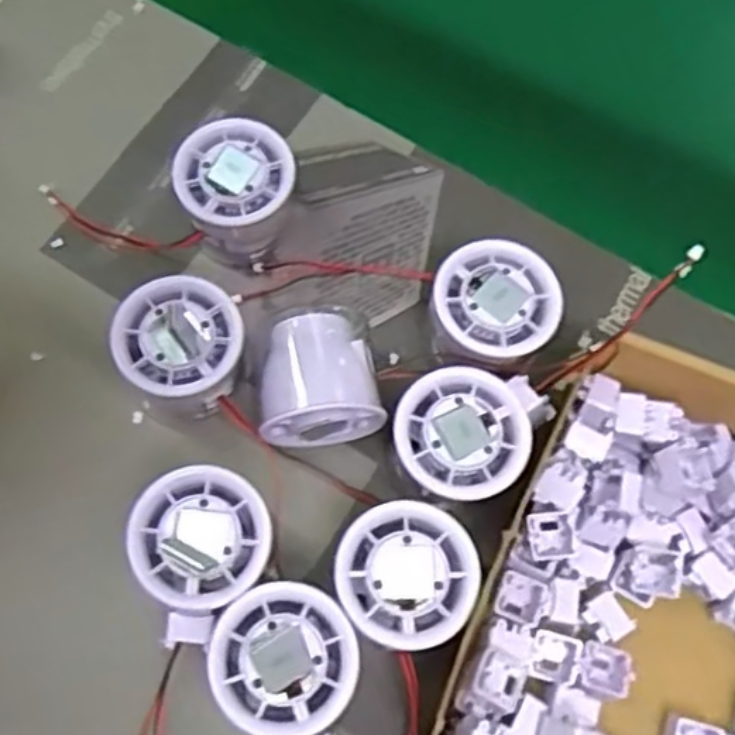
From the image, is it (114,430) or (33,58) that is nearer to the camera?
(114,430)

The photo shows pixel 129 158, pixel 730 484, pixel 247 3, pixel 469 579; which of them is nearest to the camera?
pixel 469 579

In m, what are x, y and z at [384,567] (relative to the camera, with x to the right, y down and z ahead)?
(0.007, 0.082, 0.350)

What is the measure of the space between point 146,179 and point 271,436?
0.573 ft

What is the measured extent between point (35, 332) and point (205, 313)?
10.7 centimetres

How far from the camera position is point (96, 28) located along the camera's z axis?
50.1cm

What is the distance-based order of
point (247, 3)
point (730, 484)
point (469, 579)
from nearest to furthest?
point (469, 579) < point (730, 484) < point (247, 3)

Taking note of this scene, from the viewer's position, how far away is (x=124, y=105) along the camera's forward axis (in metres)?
0.494

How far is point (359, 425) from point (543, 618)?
11.9 cm

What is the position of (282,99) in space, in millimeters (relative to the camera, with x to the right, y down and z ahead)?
(-49, -156, 490)

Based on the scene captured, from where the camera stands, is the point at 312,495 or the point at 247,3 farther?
the point at 247,3

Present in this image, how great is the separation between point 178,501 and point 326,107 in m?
0.258

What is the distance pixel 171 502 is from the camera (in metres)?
0.354

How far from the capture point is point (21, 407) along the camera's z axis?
0.417 meters

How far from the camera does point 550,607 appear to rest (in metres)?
0.384

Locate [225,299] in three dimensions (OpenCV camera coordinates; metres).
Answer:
(-0.066, -0.031, 0.390)

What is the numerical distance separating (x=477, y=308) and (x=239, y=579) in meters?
0.161

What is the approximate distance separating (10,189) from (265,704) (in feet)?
1.024

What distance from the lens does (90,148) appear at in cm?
47.9

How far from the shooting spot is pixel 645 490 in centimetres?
39.3

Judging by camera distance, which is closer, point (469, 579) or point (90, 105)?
point (469, 579)

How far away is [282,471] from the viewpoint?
0.418 metres

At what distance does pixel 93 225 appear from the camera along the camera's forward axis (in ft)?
1.503
